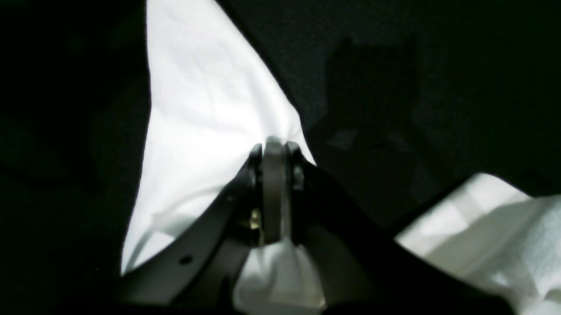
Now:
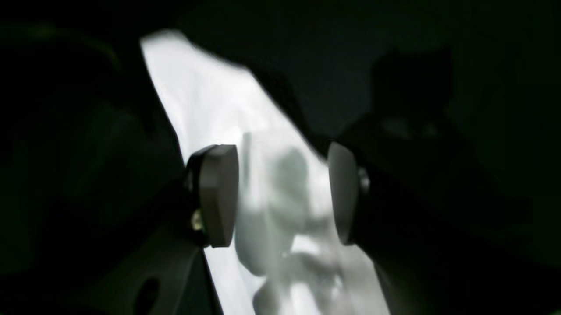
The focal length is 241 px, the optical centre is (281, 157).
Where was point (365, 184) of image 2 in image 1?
on the gripper
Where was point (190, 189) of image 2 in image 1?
on the gripper
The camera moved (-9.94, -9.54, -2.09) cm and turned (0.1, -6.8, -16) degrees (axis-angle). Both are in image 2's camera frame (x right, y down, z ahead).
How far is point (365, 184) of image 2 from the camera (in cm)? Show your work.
In image 1: it moves with the camera, so can't triangulate
Estimated depth ≈ 7.3 cm
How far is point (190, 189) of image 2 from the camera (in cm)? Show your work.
In image 1: it moves with the camera, so can't triangulate
Estimated depth ≈ 7.6 cm
